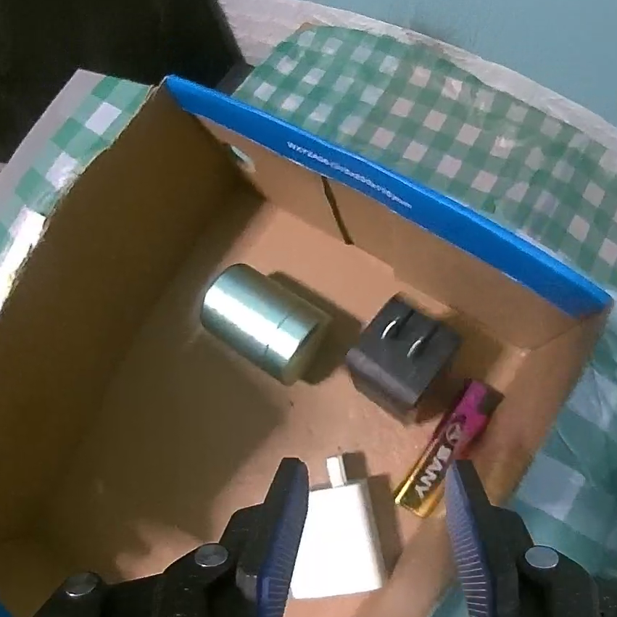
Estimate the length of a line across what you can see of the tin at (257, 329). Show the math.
Actual size: about 4.2 cm
Edges: (241, 355), (286, 288)
Size in the image = sqrt((286 - 241)^2 + (355 - 288)^2) = 81 px
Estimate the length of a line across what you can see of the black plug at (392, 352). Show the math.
Actual size: about 3.8 cm
Edges: (360, 333), (437, 379)
Size in the image = sqrt((437 - 360)^2 + (379 - 333)^2) = 90 px
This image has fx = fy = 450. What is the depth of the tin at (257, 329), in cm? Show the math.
Distance = focal length * actual size / size in the image = 450 * 4.2 / 81 = 23.3 cm
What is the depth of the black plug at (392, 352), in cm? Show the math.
Distance = focal length * actual size / size in the image = 450 * 3.8 / 90 = 19.0 cm
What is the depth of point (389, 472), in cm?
24.6
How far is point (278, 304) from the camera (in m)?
0.222
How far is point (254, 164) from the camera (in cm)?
22.4
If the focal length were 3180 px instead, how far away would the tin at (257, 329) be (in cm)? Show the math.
Distance = focal length * actual size / size in the image = 3180 * 4.2 / 81 = 164.9 cm
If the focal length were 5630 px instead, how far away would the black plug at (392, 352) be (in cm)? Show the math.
Distance = focal length * actual size / size in the image = 5630 * 3.8 / 90 = 237.7 cm
